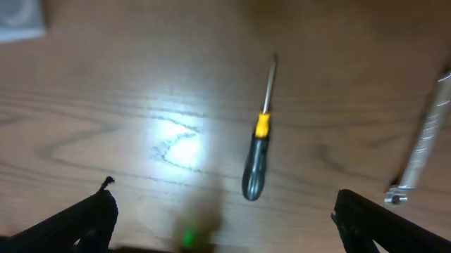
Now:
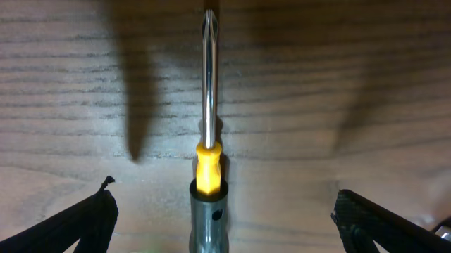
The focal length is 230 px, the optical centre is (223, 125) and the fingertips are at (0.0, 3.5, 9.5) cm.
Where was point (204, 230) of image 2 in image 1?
[255, 157]
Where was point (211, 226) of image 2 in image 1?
[258, 155]
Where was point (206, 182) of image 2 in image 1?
[261, 130]
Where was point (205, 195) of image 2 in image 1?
[259, 137]
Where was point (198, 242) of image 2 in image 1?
[250, 164]
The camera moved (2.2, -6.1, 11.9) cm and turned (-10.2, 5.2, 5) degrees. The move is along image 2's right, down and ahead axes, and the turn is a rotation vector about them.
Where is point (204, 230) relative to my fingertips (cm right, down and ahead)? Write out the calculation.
In image 1: (255, 157)
Lens distortion: small
With the camera's turn undone = (255, 157) rotated by (10.2, -5.2, -5) degrees = (235, 114)
Disparity in y = 114 − 230 = -116 px
Pixels from centre = 114 − 125 = -11 px
Depth = (focal length × move down − pixels from centre × move ahead) ÷ disparity = (230 × (-6.1) − (-11) × 11.9) ÷ (-116) = (-1403 − (-130.9)) ÷ (-116) = -1272.1 ÷ (-116) = 11.0 cm
Right of the camera = (x − centre x) × depth ÷ focal length = (204 − 223) × 11.0 ÷ 230 = -0.9 cm
Down from the camera = (y − centre y) × depth ÷ focal length = (230 − 125) × 11.0 ÷ 230 = 5.0 cm
Offset = (right, down, depth) − fingertips = (-0.9, 5.0, 11.0) − (0.0, 3.5, 9.5) = (-0.9, 1.5, 1.5) cm
Would closing now pinch that exact spot? no
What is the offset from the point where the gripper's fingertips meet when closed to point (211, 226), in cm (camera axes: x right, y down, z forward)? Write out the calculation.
In image 1: (258, 155)
Lens distortion: small
With the camera's turn undone = (258, 155) rotated by (10.2, -5.2, -5) degrees = (237, 112)
Disparity in y = 112 − 226 = -114 px
Pixels from centre = 112 − 125 = -13 px
Depth = (focal length × move down − pixels from centre × move ahead) ÷ disparity = (230 × (-6.1) − (-13) × 11.9) ÷ (-114) = (-1403 − (-154.7)) ÷ (-114) = -1248.3 ÷ (-114) = 10.9 cm
Right of the camera = (x − centre x) × depth ÷ focal length = (211 − 223) × 10.9 ÷ 230 = -0.6 cm
Down from the camera = (y − centre y) × depth ÷ focal length = (226 − 125) × 10.9 ÷ 230 = 4.8 cm
Offset = (right, down, depth) − fingertips = (-0.6, 4.8, 10.9) − (0.0, 3.5, 9.5) = (-0.6, 1.3, 1.4) cm
Would closing now pinch that exact spot? no
